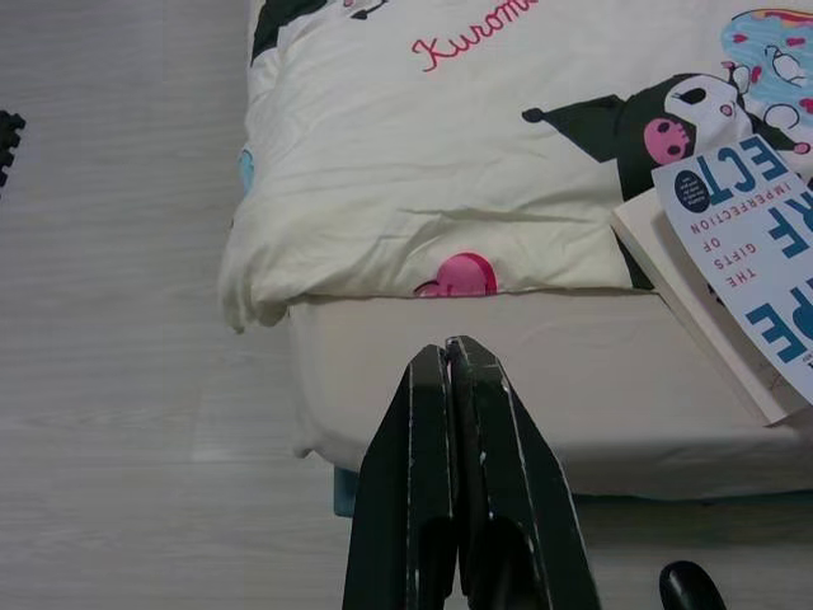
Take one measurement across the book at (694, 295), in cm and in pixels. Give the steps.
True span: about 19.4 cm
Edges: (627, 202), (783, 417)
Apparent span = sqrt((783 - 627)^2 + (417 - 202)^2) = 266 px
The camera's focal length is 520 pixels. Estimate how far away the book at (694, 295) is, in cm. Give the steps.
Depth = focal length * true span / apparent span = 520 * 19.4 / 266 = 37.9 cm
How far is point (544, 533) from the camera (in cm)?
6.3
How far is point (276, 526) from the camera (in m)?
0.806
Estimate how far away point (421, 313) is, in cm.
44.0
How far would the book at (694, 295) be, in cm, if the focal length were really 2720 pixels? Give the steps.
Depth = focal length * true span / apparent span = 2720 * 19.4 / 266 = 198.4 cm
